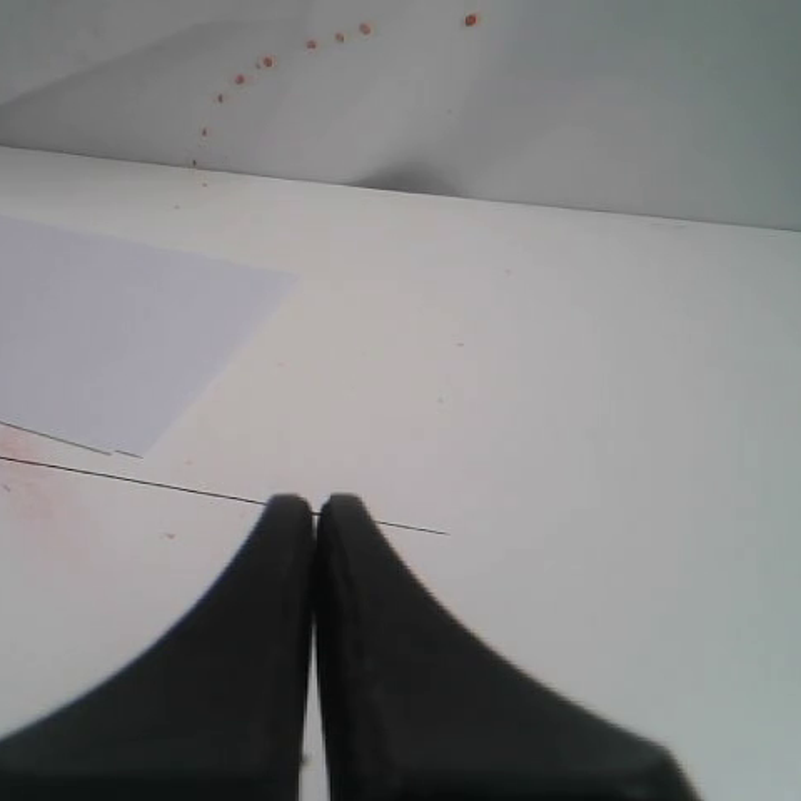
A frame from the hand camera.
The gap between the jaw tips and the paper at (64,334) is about 0.408 m.
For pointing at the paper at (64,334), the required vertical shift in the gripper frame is down.
